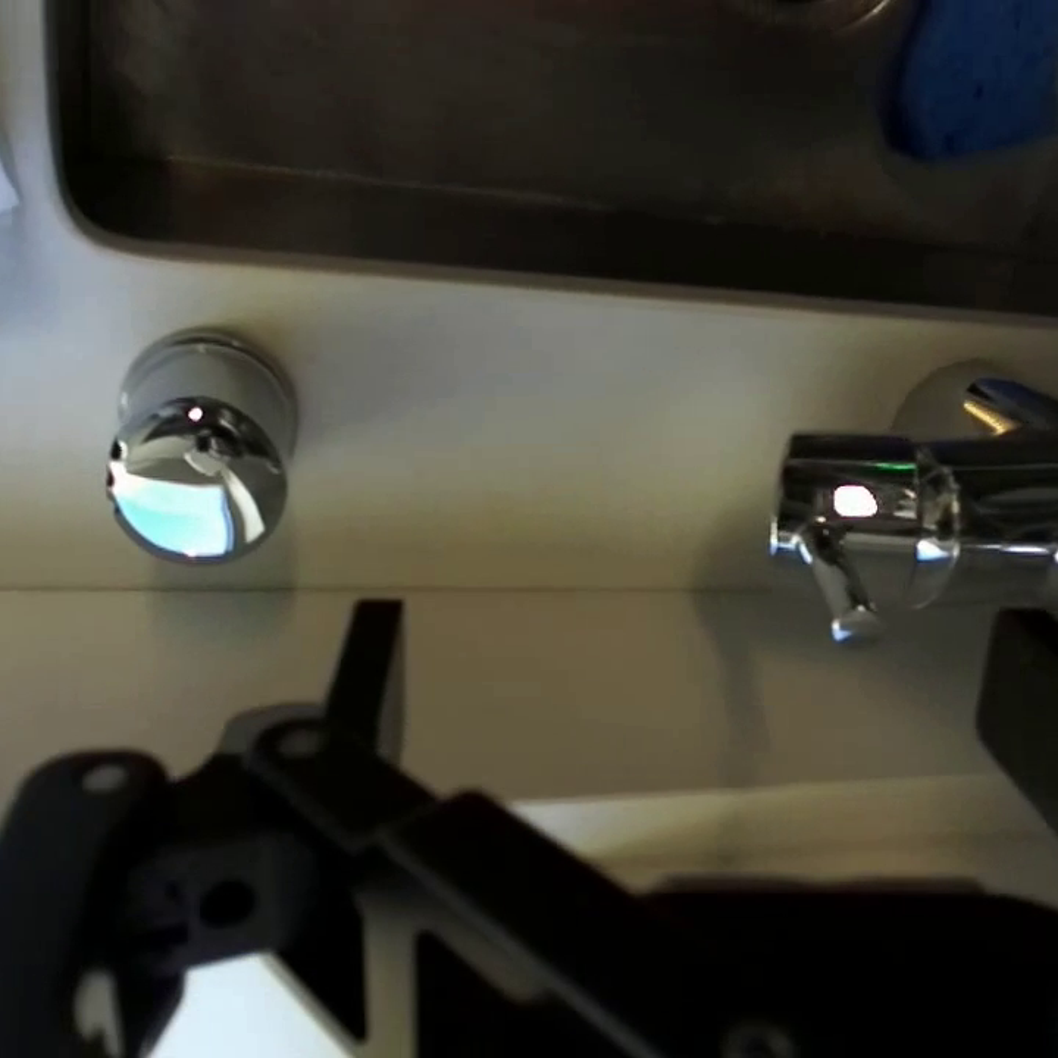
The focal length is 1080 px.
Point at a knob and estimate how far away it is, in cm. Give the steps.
Position in the image: (204, 406)
Edges: (116, 434), (289, 459)
Size in the image = √((289 - 116)² + (459 - 434)²) = 175 px
Actual size ≈ 3.8 cm
Distance from the camera = focal length · actual size / size in the image = 1080 · 3.8 / 175 = 23.5 cm
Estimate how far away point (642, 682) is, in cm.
30.8
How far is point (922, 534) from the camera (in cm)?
27.8
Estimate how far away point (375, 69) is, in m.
0.42
